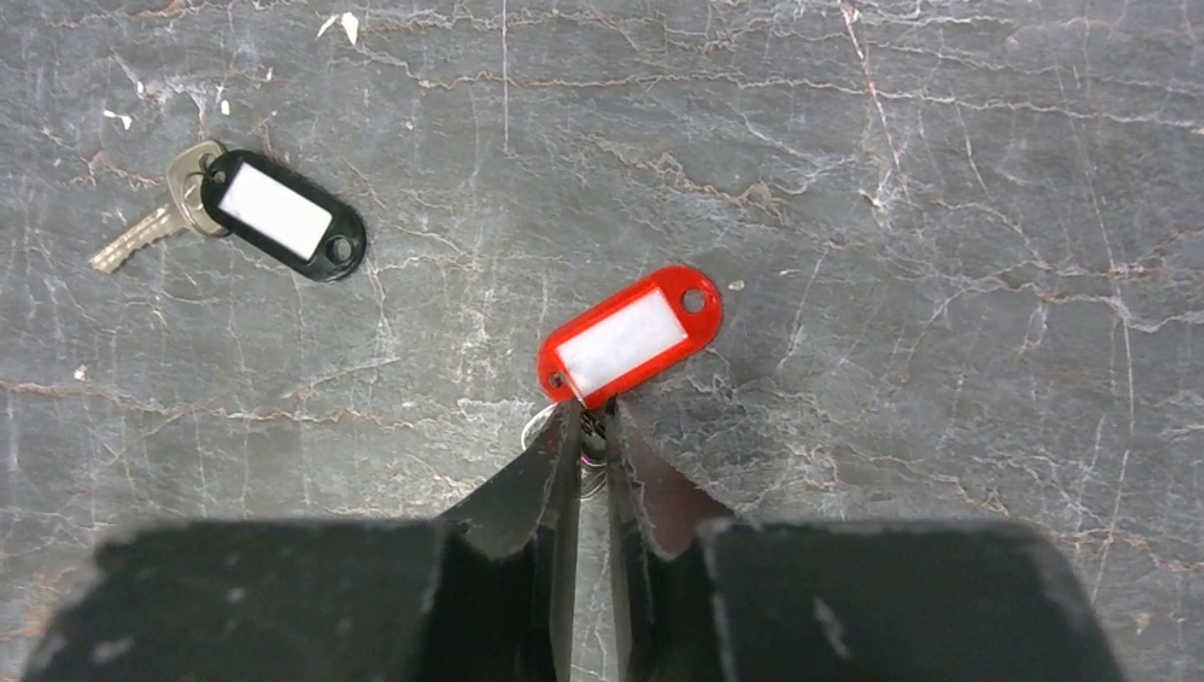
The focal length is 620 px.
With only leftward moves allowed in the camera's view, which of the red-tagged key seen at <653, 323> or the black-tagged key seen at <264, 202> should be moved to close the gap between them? The red-tagged key
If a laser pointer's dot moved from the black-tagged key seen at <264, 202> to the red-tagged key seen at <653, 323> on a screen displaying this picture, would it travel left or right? Right
